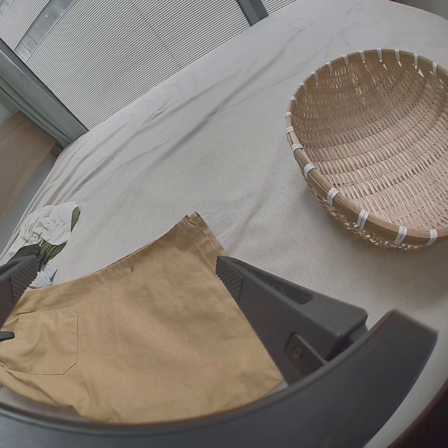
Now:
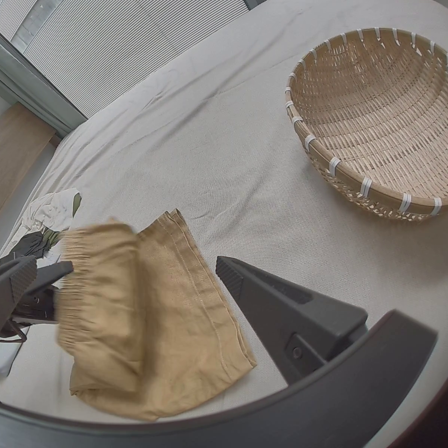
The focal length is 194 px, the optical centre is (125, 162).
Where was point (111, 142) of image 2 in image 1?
[111, 157]
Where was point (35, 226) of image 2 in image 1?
[33, 239]
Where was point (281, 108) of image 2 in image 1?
[281, 131]
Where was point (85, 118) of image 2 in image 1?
[85, 129]
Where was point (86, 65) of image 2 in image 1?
[88, 77]
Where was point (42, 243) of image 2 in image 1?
[39, 256]
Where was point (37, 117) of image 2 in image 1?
[38, 127]
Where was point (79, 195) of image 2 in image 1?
[78, 209]
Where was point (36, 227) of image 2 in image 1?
[33, 240]
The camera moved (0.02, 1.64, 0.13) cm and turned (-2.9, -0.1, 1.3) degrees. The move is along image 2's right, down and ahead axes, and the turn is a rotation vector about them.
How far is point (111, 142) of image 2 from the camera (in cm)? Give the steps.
In image 1: (111, 157)
Lens distortion: small
Without the rotation = (111, 157) rotated by (2.9, 0.1, -1.3) degrees = (111, 147)
Disparity in y = 147 - 142 = 5 px, too small to triangulate
Depth by eye ~ 70.8 cm
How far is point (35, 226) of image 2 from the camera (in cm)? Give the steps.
In image 1: (33, 239)
Lens distortion: too large to triangulate
Depth by eye ~ 60.8 cm
